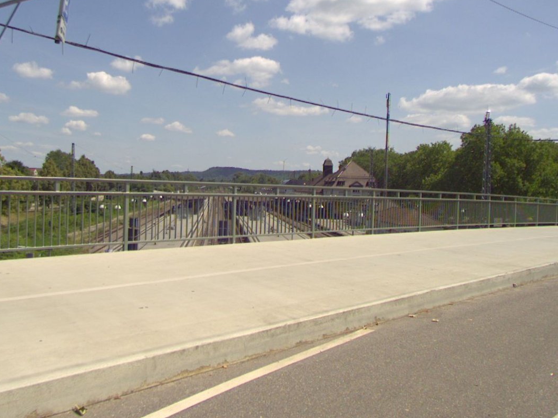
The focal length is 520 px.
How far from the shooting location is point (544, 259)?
11071mm

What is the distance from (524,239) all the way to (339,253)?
756cm

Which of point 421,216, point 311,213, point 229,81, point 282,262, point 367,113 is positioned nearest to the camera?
point 282,262

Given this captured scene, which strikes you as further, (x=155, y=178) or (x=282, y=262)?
(x=155, y=178)

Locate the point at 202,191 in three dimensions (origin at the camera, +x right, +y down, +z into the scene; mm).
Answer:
(-1499, -327, 10111)

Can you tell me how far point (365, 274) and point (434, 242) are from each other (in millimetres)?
5516

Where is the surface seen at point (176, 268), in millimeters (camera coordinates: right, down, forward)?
(-1484, 827, 7427)

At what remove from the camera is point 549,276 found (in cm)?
1054

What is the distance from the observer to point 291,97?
1273 cm

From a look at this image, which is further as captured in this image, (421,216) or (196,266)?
(421,216)

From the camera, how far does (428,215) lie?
663 inches

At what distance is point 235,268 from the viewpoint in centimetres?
778

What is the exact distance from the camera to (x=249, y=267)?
7907mm

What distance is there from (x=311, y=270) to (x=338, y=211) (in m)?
5.55

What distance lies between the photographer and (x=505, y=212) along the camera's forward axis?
69.8 feet

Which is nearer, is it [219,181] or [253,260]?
[253,260]

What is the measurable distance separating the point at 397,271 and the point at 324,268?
3.71 feet

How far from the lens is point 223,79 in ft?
36.1

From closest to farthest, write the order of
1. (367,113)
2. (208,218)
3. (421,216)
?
(208,218) < (367,113) < (421,216)

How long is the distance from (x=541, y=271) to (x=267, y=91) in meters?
6.50

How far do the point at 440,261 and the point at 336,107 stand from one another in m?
5.71

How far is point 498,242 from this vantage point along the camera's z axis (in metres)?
14.1

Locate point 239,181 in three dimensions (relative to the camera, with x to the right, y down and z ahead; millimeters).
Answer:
(-829, -538, 10734)
